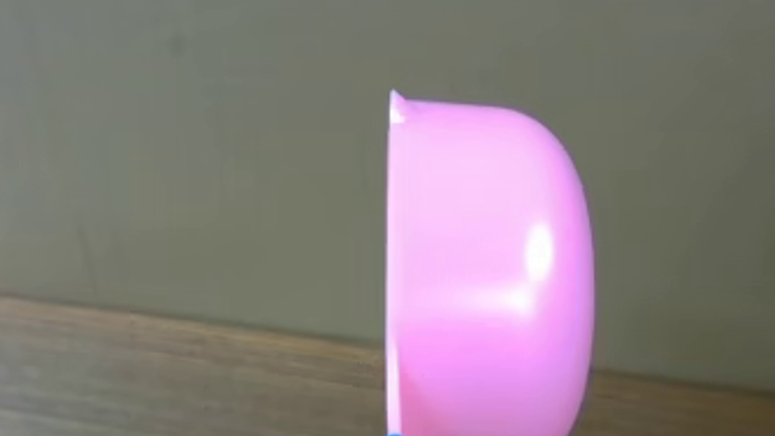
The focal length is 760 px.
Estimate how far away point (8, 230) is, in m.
0.491
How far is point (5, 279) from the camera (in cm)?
52.2
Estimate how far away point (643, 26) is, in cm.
36.2
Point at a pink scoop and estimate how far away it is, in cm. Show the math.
Position in the image: (486, 207)
Edge pixels: (388, 289), (592, 289)
Apparent span = 592 - 388 = 204 px
True span ≈ 3.1 cm
Distance from the camera = focal length × true span / apparent span = 760 × 3.1 / 204 = 11.5 cm
